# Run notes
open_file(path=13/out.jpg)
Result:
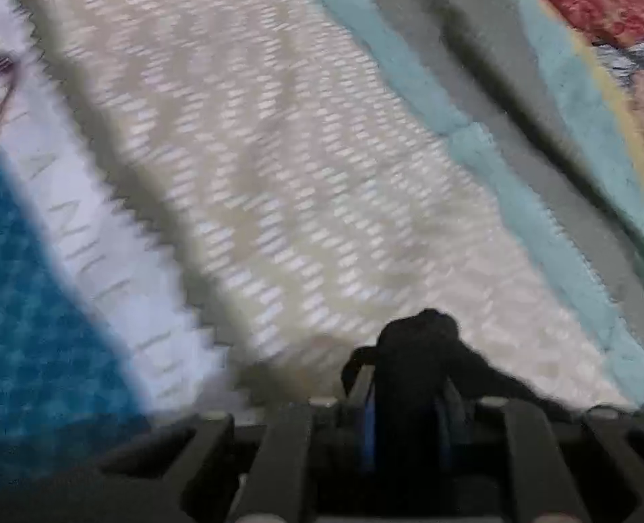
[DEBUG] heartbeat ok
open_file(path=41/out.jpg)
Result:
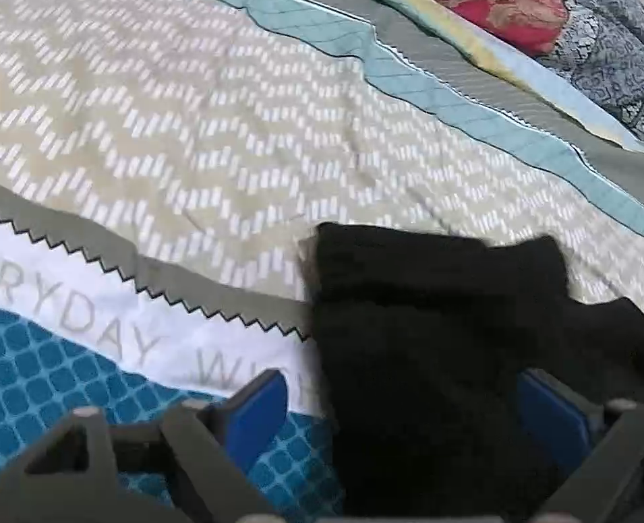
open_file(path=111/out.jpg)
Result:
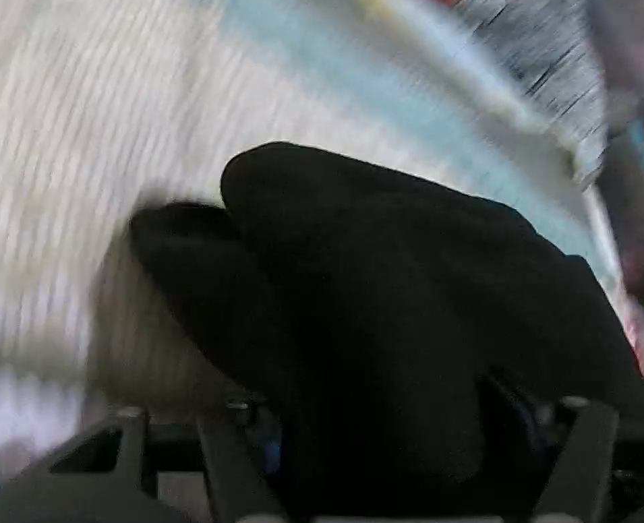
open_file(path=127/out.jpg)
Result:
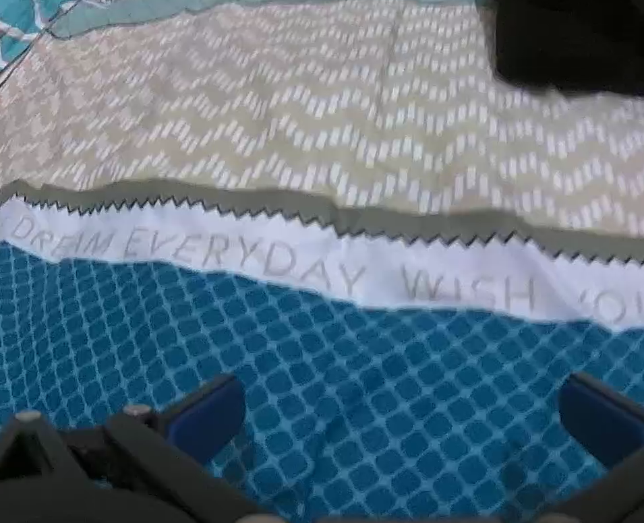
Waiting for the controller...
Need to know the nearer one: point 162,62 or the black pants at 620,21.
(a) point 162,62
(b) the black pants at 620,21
(b)
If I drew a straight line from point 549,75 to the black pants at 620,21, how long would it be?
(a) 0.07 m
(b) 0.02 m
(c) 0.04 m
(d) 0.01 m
(a)
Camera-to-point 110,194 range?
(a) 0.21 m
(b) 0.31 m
(b)
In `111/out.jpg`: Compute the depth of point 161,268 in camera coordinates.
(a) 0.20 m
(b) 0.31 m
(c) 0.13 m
(a)
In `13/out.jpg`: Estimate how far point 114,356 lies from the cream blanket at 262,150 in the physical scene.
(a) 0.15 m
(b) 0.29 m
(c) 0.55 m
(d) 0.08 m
(a)
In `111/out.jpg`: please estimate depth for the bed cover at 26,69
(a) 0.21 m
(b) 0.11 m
(a)
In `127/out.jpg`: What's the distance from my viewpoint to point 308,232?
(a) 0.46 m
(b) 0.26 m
(b)
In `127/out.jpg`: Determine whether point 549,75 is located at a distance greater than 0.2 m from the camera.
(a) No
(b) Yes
(b)
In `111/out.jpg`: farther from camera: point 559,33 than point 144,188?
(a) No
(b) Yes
(b)
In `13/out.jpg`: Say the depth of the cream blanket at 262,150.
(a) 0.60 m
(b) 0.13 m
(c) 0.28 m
(c)
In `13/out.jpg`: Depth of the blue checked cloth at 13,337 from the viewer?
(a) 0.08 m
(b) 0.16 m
(b)
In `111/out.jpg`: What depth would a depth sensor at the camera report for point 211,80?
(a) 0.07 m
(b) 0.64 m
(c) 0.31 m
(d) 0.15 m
(c)
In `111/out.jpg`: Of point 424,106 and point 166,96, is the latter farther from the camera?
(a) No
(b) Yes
(a)
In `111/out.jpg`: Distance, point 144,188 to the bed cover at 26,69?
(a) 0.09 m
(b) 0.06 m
(a)
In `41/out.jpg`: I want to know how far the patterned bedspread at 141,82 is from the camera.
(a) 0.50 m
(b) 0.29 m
(b)
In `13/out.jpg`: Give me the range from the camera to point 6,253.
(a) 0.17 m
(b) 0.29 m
(a)
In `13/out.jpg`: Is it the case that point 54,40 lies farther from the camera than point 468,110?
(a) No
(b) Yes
(a)
